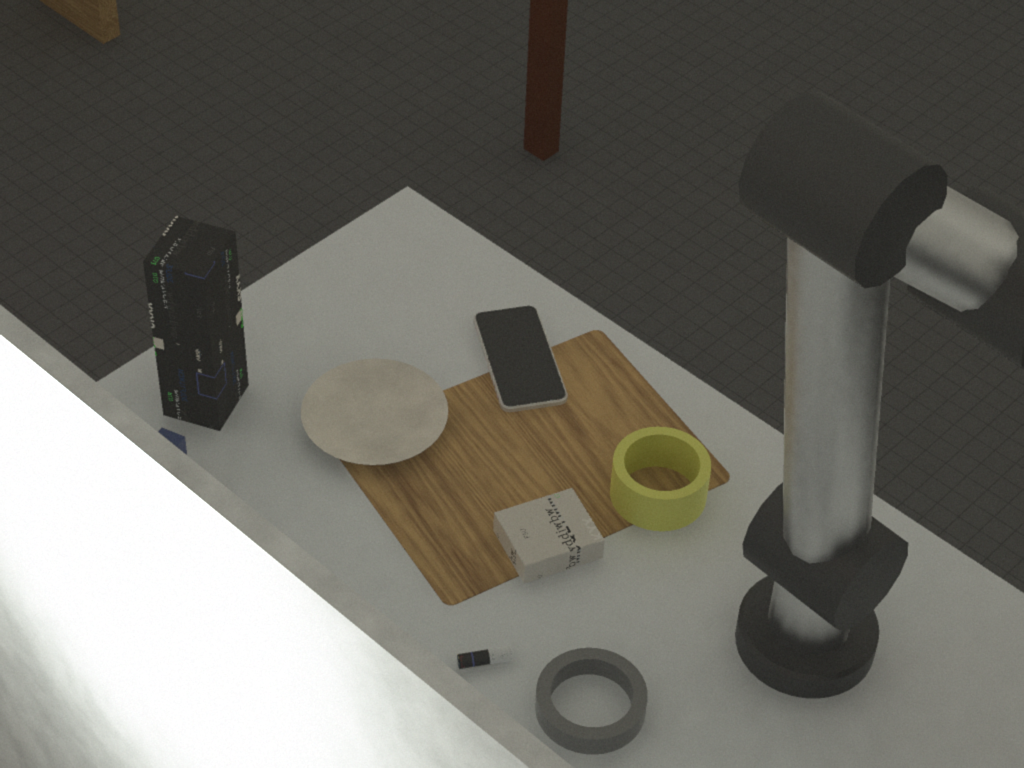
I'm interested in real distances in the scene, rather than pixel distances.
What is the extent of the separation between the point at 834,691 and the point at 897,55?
7.097ft

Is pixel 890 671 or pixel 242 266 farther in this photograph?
pixel 242 266

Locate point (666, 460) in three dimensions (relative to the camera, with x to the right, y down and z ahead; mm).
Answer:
(157, 78, 2067)

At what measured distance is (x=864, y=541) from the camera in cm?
177.0

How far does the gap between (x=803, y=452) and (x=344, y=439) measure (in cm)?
58.9

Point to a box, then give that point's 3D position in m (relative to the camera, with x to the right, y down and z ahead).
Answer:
[548, 535], at (0.035, 0.147, 1.970)

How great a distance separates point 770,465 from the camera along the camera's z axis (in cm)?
208.5

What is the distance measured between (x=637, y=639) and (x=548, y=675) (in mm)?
109

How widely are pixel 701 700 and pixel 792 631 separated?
0.106 meters

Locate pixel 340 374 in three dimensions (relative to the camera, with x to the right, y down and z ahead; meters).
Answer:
(-0.180, -0.010, 2.133)

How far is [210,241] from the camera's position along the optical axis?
1975 millimetres

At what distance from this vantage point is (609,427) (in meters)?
2.112

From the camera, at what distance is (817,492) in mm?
1692

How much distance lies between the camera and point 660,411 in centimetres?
213.1

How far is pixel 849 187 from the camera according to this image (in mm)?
1396

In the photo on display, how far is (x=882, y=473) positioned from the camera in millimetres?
3054

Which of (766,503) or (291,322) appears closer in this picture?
(766,503)

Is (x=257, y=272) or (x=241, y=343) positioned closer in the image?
(x=241, y=343)
